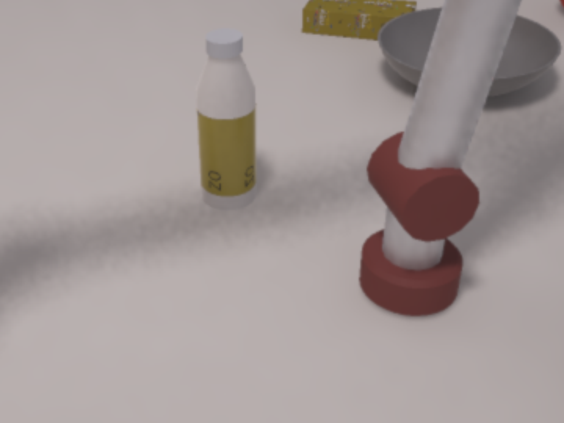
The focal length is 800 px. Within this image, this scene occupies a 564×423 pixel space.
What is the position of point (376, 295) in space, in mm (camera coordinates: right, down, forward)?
(68, 62, 613)

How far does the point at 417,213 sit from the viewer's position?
21.96 inches

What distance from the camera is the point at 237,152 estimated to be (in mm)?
682

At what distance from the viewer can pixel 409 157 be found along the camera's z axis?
0.557 metres

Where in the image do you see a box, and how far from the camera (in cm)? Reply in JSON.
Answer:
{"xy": [351, 14], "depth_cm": 99.2}

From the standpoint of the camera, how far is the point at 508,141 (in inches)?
32.07

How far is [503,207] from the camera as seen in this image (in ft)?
2.386

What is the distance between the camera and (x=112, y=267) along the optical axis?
2.131 feet

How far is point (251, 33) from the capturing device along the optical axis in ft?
3.362

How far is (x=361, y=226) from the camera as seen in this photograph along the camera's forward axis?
27.62 inches
